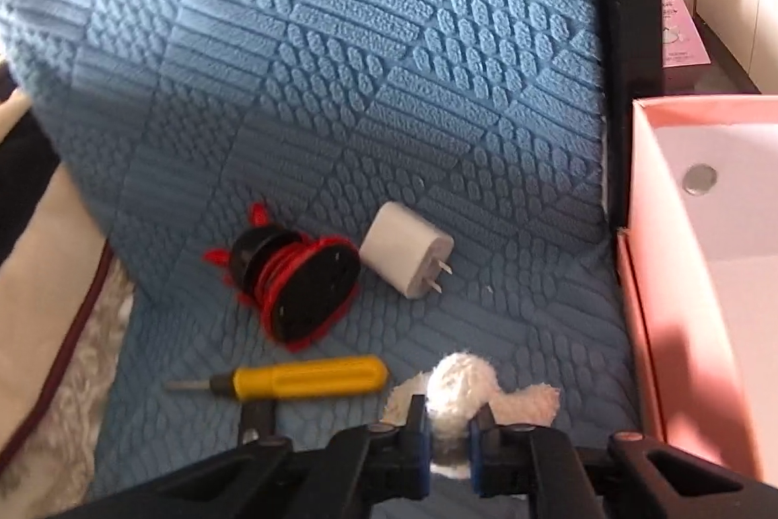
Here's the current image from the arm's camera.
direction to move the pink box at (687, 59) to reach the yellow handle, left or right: left
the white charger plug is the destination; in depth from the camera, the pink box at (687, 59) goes closer
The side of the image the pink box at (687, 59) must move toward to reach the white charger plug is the left.
